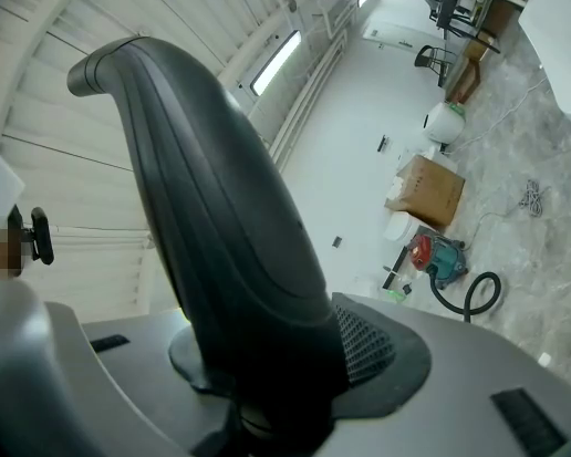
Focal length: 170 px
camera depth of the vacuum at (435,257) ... 1.00 m
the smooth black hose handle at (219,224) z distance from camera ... 0.06 m
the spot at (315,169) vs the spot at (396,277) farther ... the spot at (315,169)
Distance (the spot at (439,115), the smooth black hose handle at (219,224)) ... 2.97 m
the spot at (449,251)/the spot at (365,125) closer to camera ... the spot at (449,251)
